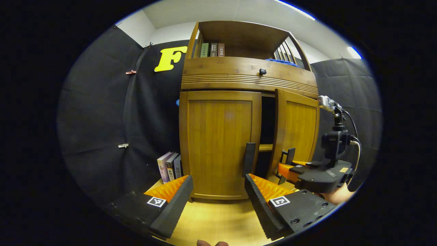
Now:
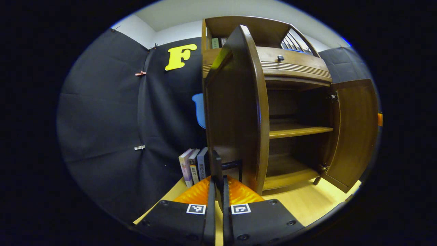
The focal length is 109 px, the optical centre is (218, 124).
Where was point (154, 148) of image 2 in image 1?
[137, 147]
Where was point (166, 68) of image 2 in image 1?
[155, 69]
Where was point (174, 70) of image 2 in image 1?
[162, 71]
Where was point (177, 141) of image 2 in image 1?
[159, 143]
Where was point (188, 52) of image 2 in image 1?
[179, 54]
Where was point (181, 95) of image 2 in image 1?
[166, 98]
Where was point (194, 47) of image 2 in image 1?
[186, 50]
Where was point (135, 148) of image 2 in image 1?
[119, 146]
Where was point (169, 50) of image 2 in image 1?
[161, 51]
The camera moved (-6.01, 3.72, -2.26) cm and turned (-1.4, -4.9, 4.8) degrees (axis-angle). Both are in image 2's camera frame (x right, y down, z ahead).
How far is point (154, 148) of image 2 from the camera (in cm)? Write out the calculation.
Same point in image 1: (137, 147)
Lens distortion: too large to triangulate
Estimated depth ~ 83.8 cm
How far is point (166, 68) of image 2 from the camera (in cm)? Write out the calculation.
Same point in image 1: (155, 69)
Lens distortion: too large to triangulate
Estimated depth ~ 78.4 cm
